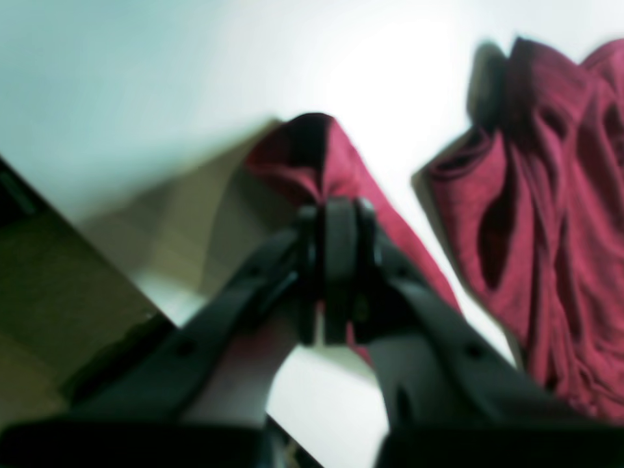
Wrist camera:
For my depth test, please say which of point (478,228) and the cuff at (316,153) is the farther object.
Point (478,228).

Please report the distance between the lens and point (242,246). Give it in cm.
16.2 cm.

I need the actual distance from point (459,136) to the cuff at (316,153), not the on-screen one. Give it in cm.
10.0 cm.

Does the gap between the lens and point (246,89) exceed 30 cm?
No.

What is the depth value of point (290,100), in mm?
151 mm.

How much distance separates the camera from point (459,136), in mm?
191 mm.

